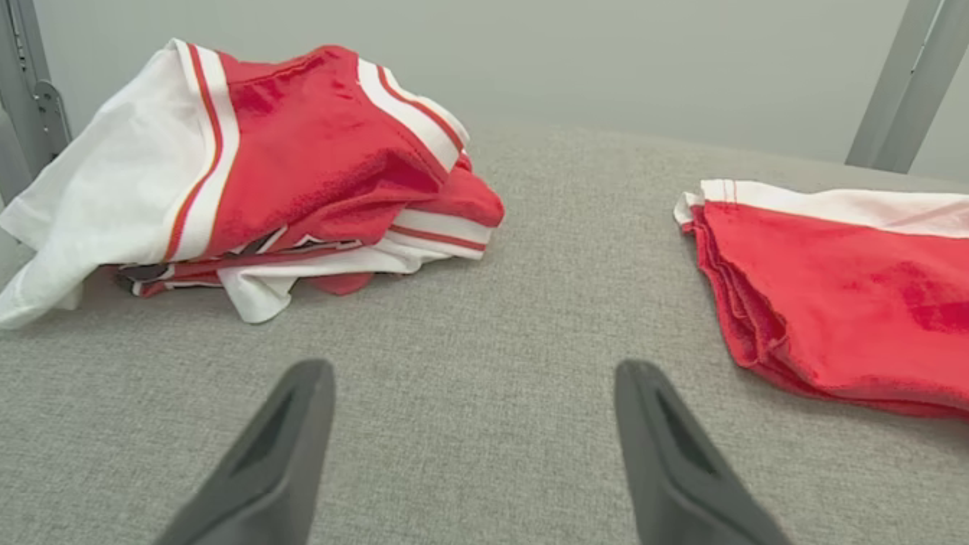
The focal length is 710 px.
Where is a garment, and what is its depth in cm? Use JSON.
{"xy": [261, 162], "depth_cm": 28.3}
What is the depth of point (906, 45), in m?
0.72
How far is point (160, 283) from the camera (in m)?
0.30
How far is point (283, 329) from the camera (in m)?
0.28
